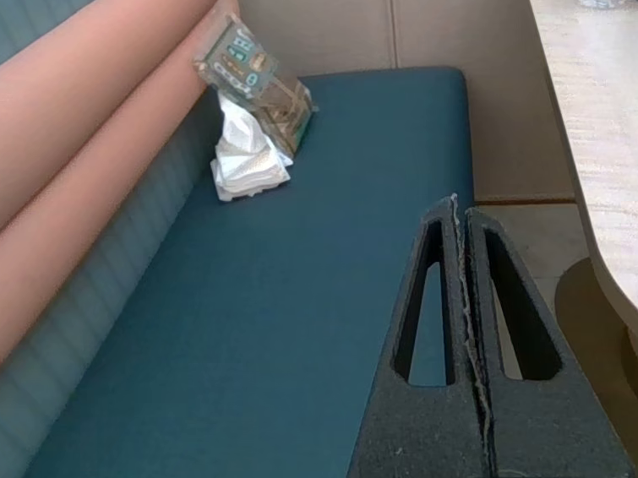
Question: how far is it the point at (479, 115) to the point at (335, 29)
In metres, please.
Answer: Around 0.473 m, point to point.

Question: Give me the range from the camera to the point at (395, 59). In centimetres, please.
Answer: Looks like 149.5 cm.

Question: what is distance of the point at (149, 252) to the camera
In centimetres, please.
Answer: 99.8 cm from the camera.

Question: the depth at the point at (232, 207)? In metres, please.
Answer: About 1.065 m.

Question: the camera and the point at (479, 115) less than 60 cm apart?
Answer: no

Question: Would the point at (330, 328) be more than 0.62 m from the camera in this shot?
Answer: yes

